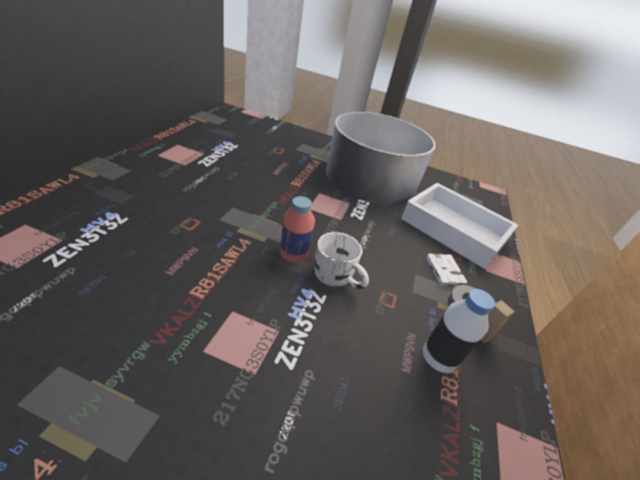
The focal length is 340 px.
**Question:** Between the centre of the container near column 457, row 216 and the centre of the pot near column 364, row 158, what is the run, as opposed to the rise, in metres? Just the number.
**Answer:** 0.244

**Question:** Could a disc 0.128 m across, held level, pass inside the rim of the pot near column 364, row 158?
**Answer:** yes

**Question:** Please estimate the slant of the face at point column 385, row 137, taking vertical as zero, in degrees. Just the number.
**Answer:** 0

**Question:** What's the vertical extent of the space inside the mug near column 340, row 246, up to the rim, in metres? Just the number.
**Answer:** 0.055

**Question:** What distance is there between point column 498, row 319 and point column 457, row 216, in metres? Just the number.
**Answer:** 0.341

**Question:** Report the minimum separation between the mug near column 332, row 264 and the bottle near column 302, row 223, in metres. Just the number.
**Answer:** 0.019

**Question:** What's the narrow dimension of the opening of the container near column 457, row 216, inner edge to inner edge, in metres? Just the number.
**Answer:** 0.121

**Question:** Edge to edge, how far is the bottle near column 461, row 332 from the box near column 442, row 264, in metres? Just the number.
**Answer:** 0.121

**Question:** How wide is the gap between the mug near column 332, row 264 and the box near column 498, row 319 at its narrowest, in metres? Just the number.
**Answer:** 0.178

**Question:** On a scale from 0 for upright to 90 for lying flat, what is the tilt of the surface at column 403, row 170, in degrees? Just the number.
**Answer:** 0

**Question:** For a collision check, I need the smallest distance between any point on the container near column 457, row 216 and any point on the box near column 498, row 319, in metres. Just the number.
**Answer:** 0.159

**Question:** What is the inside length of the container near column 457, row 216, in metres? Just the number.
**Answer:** 0.179

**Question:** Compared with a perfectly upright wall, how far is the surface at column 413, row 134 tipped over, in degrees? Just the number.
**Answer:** 0

